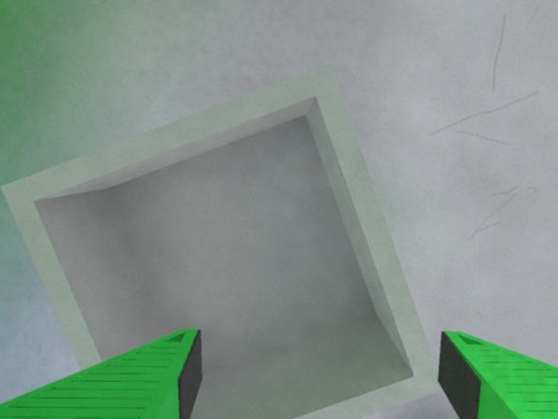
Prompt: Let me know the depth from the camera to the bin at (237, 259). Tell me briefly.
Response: About 217 mm.

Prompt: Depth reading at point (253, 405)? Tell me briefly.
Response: That's 176 mm.

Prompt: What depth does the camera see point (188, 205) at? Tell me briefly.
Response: I'd say 215 mm.

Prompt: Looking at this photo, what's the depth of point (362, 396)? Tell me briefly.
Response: The depth is 156 mm.

